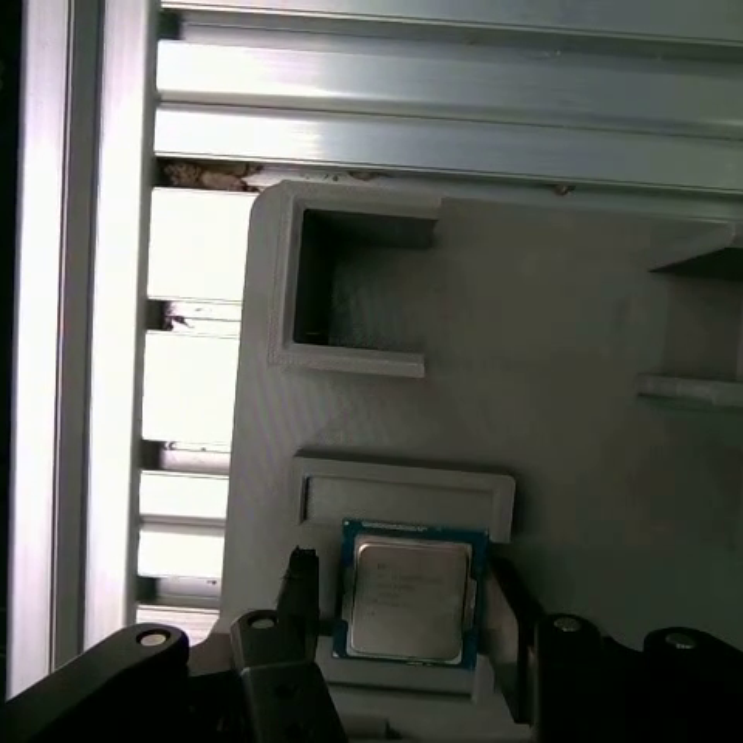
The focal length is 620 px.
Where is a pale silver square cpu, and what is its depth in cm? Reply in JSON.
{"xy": [406, 612], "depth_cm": 15.5}
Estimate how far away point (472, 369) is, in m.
0.166
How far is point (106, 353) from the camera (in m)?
0.174
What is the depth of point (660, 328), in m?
0.165
